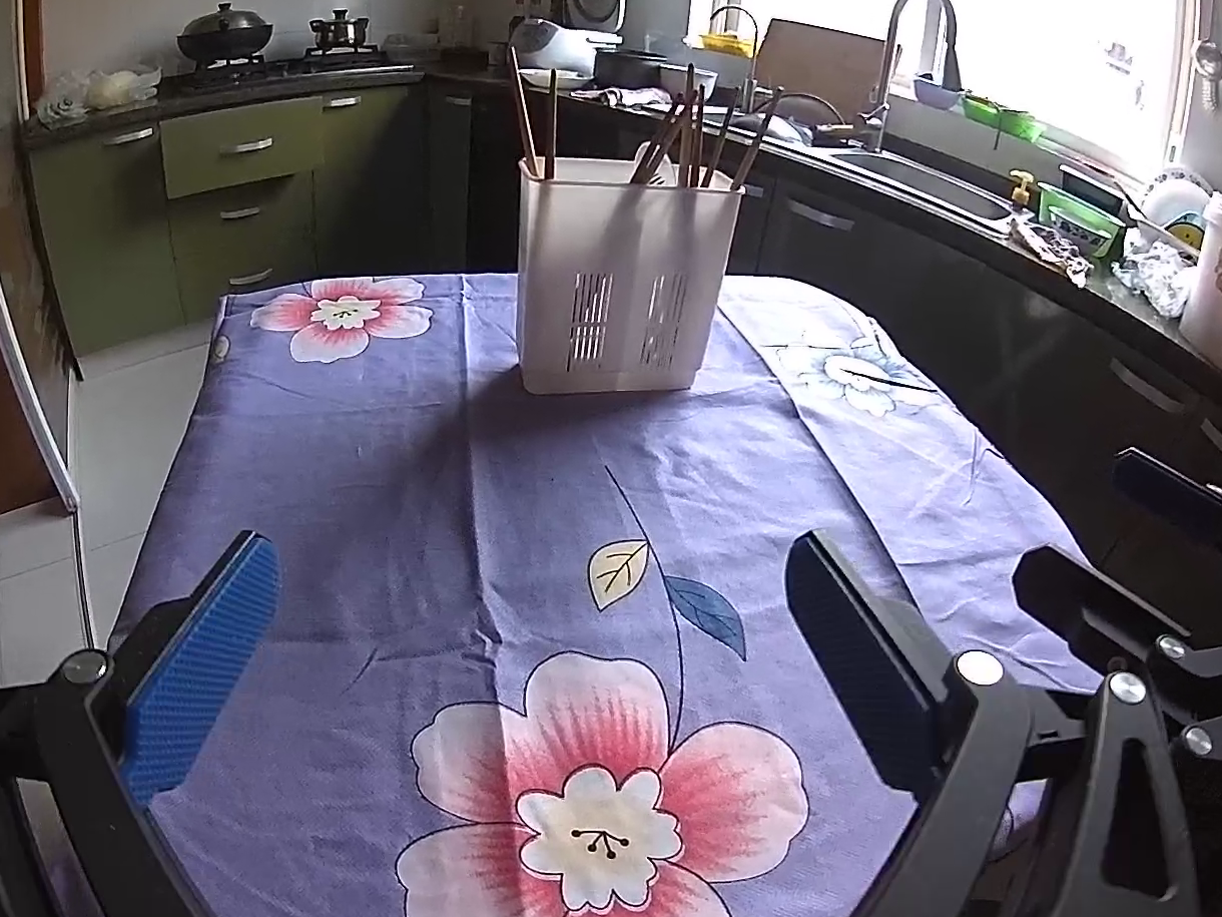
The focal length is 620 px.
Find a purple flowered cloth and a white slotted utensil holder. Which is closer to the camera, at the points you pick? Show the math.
Purple flowered cloth: at (537, 513), depth ≈ 34.1 cm
White slotted utensil holder: at (626, 277), depth ≈ 39.7 cm
Compare the depths: 34.1 < 39.7
Closer: purple flowered cloth
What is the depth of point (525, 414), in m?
0.421
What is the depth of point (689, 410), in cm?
43.6
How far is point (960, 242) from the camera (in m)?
0.730
